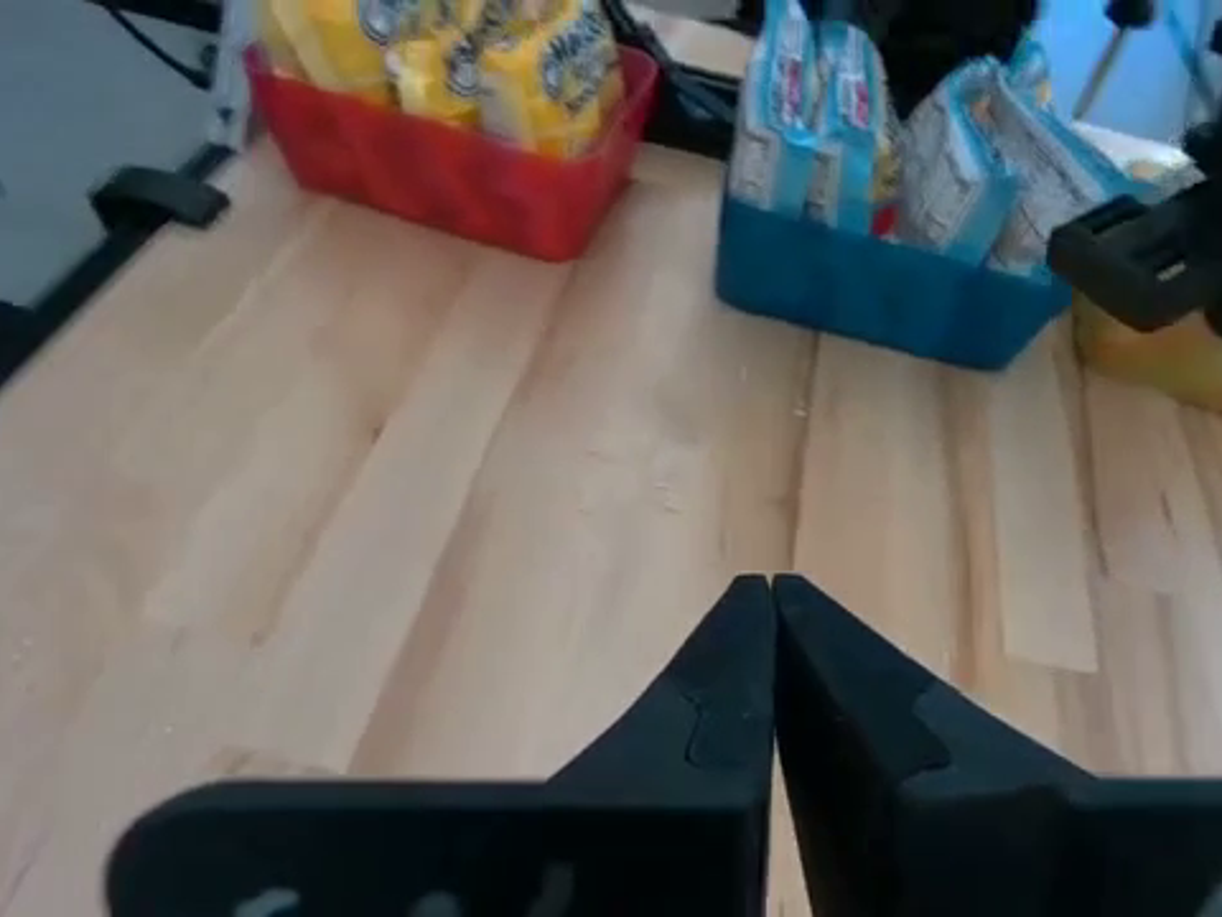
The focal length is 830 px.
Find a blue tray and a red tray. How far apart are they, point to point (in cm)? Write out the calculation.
Blue tray: pixel (889, 294), depth: about 41.2 cm
Red tray: pixel (403, 164), depth: about 41.3 cm
Gap in the image plane: about 25.2 cm
Depth gap = 41.3 - 41.2 = 0.1 cm
Total distance = sqrt(gap in the image plane^2 + depth gap^2) = sqrt(25.2^2 + 0.1^2) = 25.2 cm
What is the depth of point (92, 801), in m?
0.253
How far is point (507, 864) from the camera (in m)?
0.036
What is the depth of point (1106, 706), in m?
0.334
